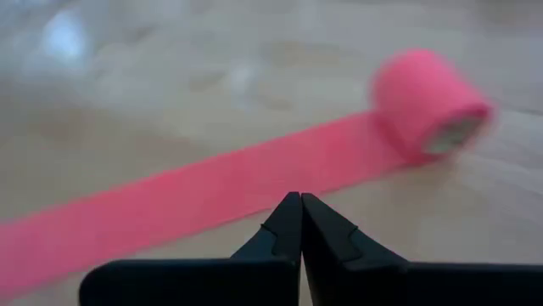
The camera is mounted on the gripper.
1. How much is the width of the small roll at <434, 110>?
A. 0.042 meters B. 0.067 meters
B.
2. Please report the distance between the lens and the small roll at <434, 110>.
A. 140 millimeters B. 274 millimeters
A.
